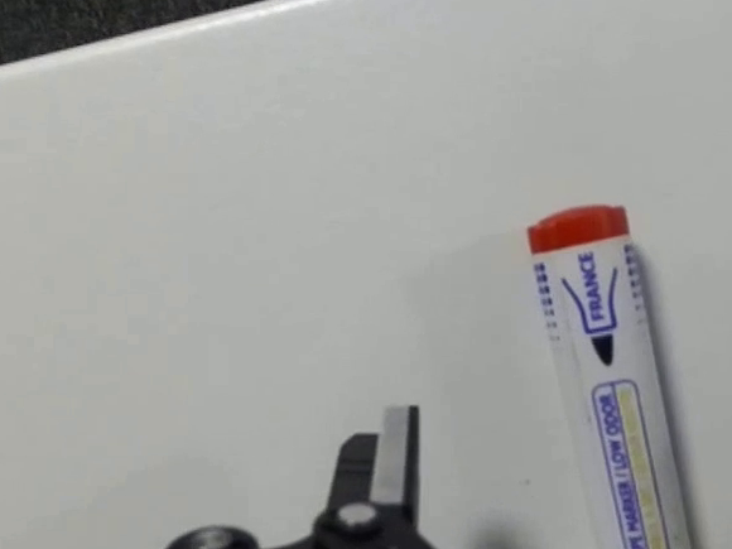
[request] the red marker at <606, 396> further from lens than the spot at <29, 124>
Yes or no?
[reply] no
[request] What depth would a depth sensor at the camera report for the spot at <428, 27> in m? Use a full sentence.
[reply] The spot at <428, 27> sits 0.195 metres from the camera.
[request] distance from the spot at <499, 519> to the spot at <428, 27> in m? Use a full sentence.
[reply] The actual distance between the spot at <499, 519> and the spot at <428, 27> is close to 0.105 metres.
